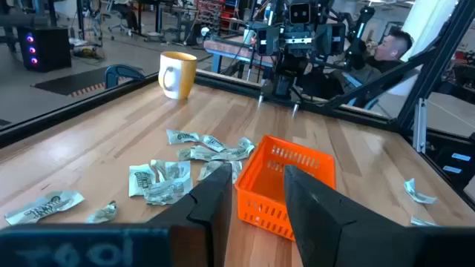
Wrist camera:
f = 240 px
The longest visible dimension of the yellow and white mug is 12.4 centimeters.
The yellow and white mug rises 9.8 centimeters from the tabletop.
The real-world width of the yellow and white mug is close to 8.6 centimeters.
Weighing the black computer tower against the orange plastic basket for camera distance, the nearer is the orange plastic basket.
